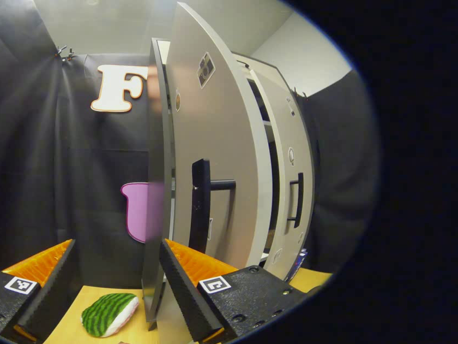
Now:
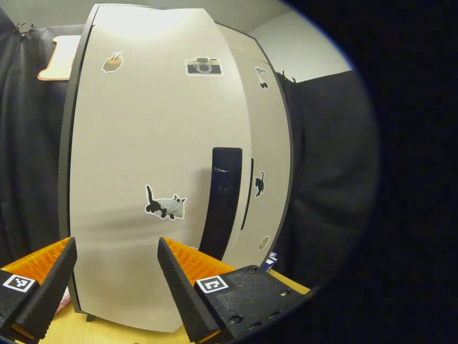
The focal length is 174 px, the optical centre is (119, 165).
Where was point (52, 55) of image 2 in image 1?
[101, 85]
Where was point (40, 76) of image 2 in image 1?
[93, 107]
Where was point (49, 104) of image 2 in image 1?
[103, 135]
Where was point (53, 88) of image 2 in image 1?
[107, 120]
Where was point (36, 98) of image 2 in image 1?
[89, 127]
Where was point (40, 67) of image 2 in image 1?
[91, 97]
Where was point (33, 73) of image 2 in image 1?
[81, 102]
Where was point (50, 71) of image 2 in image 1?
[102, 102]
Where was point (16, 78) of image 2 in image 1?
[65, 106]
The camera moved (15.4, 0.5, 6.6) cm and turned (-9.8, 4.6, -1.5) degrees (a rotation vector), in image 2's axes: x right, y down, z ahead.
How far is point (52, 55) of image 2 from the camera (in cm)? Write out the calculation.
In image 1: (101, 85)
Lens distortion: too large to triangulate
Depth by eye: about 55.2 cm
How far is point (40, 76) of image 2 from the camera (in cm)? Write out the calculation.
In image 1: (93, 107)
Lens distortion: too large to triangulate
Depth by eye: about 55.9 cm
